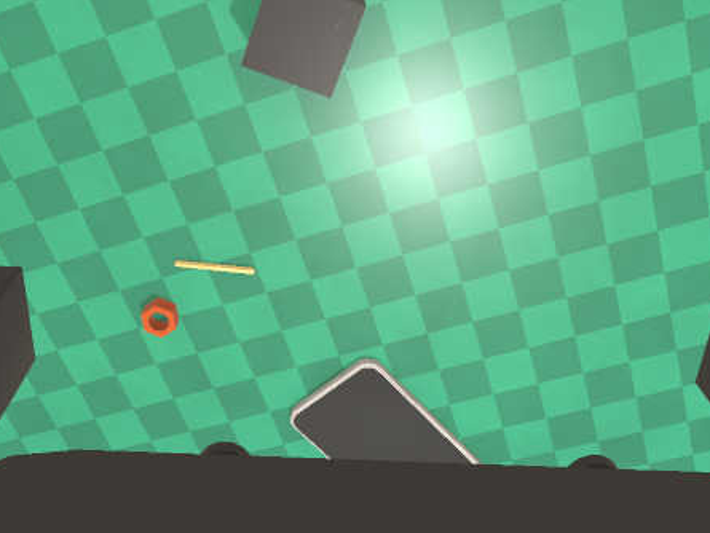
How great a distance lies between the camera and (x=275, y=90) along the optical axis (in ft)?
1.324

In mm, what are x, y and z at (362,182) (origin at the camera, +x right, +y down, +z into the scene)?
(4, -46, 429)

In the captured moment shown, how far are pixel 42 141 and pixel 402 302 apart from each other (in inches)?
8.81

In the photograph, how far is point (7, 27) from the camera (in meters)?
0.384

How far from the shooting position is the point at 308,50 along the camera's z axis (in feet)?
1.151

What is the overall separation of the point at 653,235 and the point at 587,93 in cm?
9.4

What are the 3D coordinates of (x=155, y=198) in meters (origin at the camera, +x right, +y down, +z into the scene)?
(-0.112, -0.038, 0.430)

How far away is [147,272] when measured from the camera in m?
0.452

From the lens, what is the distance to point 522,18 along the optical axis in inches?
15.37

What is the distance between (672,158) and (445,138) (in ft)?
0.398

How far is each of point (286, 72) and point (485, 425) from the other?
270 millimetres

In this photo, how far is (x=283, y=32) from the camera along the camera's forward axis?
34.7 cm

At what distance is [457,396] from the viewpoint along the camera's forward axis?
498 millimetres

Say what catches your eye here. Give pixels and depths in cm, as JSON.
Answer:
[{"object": "nut", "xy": [155, 324], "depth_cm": 46.3}, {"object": "phone", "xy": [374, 420], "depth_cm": 49.5}, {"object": "block", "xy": [303, 29], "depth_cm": 34.6}]

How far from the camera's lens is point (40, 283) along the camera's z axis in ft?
1.489
